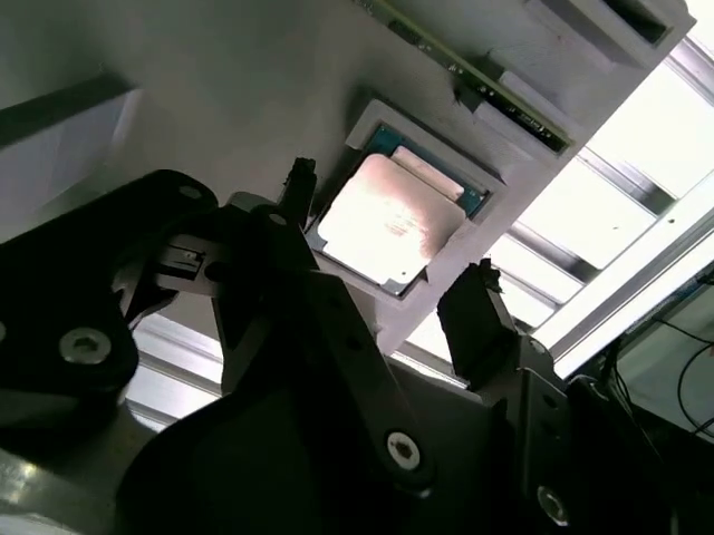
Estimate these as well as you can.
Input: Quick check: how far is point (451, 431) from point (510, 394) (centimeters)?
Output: 2.2 cm
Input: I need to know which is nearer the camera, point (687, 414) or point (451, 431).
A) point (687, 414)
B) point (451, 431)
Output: B
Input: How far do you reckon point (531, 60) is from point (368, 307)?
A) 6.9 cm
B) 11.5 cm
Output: B
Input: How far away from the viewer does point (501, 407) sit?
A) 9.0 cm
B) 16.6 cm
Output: A
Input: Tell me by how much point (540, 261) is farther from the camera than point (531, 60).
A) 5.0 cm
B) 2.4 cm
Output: A
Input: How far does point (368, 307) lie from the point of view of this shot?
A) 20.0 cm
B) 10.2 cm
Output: A
